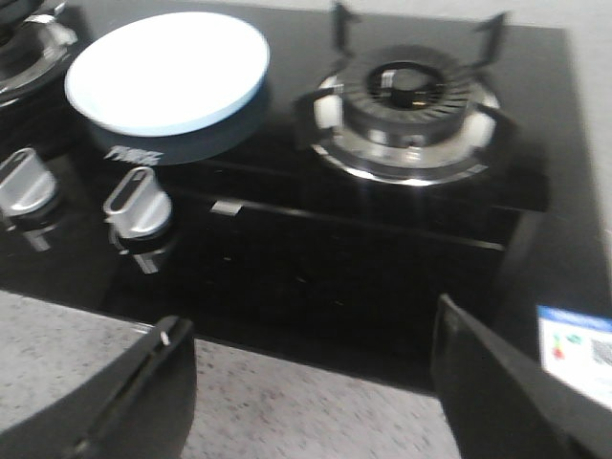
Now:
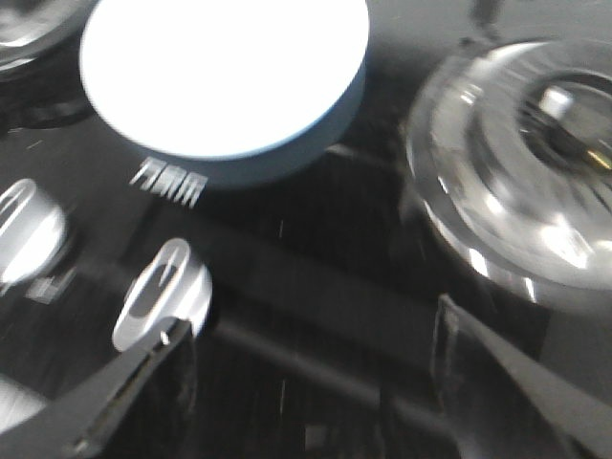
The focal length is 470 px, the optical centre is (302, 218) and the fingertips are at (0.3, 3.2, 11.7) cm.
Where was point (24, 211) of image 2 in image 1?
[26, 168]
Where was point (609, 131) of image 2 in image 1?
[422, 85]
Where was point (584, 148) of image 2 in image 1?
[411, 101]
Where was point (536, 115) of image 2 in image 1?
[380, 92]
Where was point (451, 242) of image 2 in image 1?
[336, 164]
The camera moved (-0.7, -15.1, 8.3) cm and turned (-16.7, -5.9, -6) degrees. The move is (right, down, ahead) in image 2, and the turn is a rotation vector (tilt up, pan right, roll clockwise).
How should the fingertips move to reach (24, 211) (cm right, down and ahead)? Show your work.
Match in image 1: (26, 168)
Lens distortion: small
Without the rotation = (26, 168) rotated by (16.7, 5.9, 6) degrees = (82, 0)
Disparity in y = 0 − 211 = -211 px
Pixels from centre = 0 − 218 = -218 px
Depth = (focal length × move down − pixels from centre × move ahead) / disparity = (470 × (-15.1) − (-218) × 8.3) / (-211) = (-7097 − (-1809.4)) / (-211) = -5287.6 / (-211) = 25.1 cm
Right of the camera ≈ -14.7 cm
Down from the camera ≈ -0.3 cm
Offset = (right, down, depth) − fingertips = (-14.7, -0.3, 25.1) − (0.3, 3.2, 11.7) = (-15.0, -3.5, 13.4) cm
Between the fingers? no
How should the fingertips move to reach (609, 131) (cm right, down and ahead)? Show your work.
Match in image 1: (422, 85)
Lens distortion: small
Without the rotation = (422, 85) rotated by (16.7, 5.9, 6) degrees = (520, -70)
Disparity in y = -70 − 131 = -201 px
Pixels from centre = -70 − 218 = -288 px
Depth = (focal length × move down − pixels from centre × move ahead) / disparity = (470 × (-15.1) − (-288) × 8.3) / (-201) = (-7097 − (-2390.4)) / (-201) = -4706.6 / (-201) = 23.4 cm
Right of the camera ≈ 15.1 cm
Down from the camera ≈ -4.3 cm
Offset = (right, down, depth) − fingertips = (15.1, -4.3, 23.4) − (0.3, 3.2, 11.7) = (14.8, -7.5, 11.7) cm
Between the fingers? no
